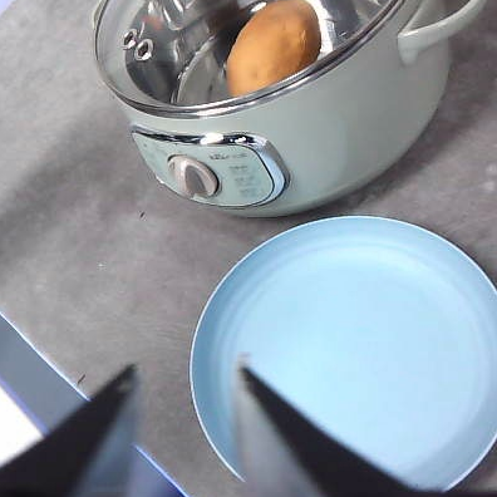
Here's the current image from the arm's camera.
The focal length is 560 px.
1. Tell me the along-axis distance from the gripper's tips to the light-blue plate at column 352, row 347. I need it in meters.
Looks like 0.22 meters.
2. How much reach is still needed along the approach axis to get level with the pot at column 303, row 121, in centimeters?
The pot at column 303, row 121 is 24 centimeters ahead.
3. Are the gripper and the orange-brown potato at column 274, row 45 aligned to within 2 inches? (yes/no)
No.
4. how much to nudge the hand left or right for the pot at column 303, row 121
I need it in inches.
For the pot at column 303, row 121: 3 inches to the right.
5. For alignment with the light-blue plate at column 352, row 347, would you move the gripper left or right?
Hmm, right.
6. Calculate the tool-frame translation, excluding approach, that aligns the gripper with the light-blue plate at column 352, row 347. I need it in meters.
In the end effector's frame, pointing the fingers straight at the light-blue plate at column 352, row 347 calls for a shift of 0.11 meters to the right and 0.11 meters down.
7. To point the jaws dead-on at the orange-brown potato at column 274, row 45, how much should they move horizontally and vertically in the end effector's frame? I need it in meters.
To line the gripper up with the orange-brown potato at column 274, row 45 in its own frame, it should move 0.06 meters to the right and 0.07 meters up.
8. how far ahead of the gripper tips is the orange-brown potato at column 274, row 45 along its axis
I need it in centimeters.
32 centimeters from the fingertips.
